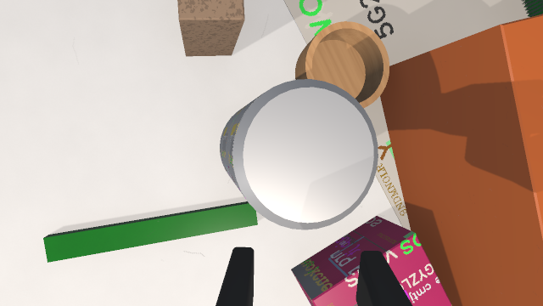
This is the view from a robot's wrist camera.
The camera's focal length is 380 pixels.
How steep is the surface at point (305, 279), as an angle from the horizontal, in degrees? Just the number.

90

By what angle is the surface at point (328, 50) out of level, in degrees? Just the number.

0

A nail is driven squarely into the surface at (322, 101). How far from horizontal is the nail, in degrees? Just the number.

90

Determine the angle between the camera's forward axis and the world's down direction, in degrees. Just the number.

11

